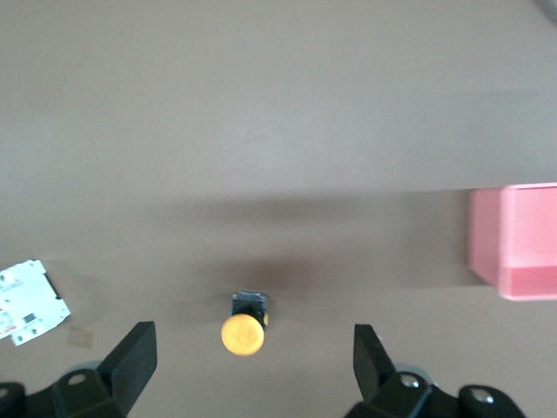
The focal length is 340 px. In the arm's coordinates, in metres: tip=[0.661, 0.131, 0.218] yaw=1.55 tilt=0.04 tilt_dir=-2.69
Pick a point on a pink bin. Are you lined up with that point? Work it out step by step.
Pink bin: pixel (506, 206)
Spot straight below the gripper: (273, 247)
Error right in the picture ≈ 0.219 m
Error up in the picture ≈ 0.050 m
Picture right, in the arm's axes = (cos(yaw), sin(yaw)) = (cos(1.55), sin(1.55)) = (0.021, 1.000)
Picture up, in the arm's axes = (-sin(yaw), cos(yaw)) = (-1.000, 0.021)
Move = error right × picture right + error up × picture up = 0.219 × (0.021, 1.000) + 0.050 × (-1.000, 0.021) = (-0.045, 0.220) m
Goal = tip + move = (0.661, 0.131) + (-0.045, 0.220) = (0.616, 0.351) m
Distance to move = √((-0.045)² + 0.220²) = 0.225 m
Lined up (within 0.02 m)? 0.225 ≥ 0.02, so no
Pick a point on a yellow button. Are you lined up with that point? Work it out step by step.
Yellow button: pixel (242, 334)
Spot straight below the gripper: (273, 247)
Error right in the picture ≈ -0.027 m
Error up in the picture ≈ -0.065 m
Picture right, in the arm's axes = (cos(yaw), sin(yaw)) = (cos(1.55), sin(1.55)) = (0.021, 1.000)
Picture up, in the arm's axes = (-sin(yaw), cos(yaw)) = (-1.000, 0.021)
Move = error right × picture right + error up × picture up = -0.027 × (0.021, 1.000) + (-0.065) × (-1.000, 0.021) = (0.064, -0.028) m
Goal = tip + move = (0.661, 0.131) + (0.064, -0.028) = (0.725, 0.103) m
Distance to move = √(0.064² + (-0.028)²) = 0.070 m
Lined up (within 0.02 m)? 0.070 ≥ 0.02, so no
